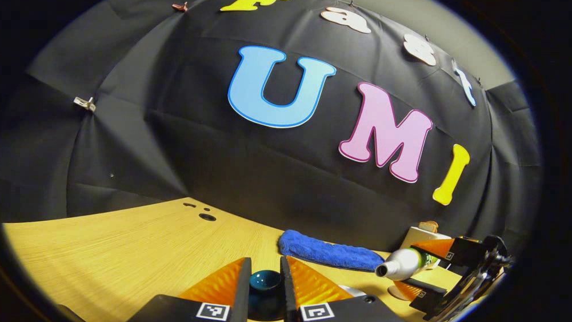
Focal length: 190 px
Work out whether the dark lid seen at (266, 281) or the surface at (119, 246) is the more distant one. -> The surface at (119, 246).
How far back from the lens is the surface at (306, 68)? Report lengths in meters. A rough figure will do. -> Depth: 0.55 meters.
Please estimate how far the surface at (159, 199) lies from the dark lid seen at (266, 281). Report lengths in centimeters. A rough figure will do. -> They're about 62 centimeters apart.
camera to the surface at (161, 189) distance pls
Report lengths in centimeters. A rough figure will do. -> Its depth is about 54 centimeters.
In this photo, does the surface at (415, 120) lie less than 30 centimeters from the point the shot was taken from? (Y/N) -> N
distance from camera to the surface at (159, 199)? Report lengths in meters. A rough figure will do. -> It's roughly 0.53 meters from the lens.
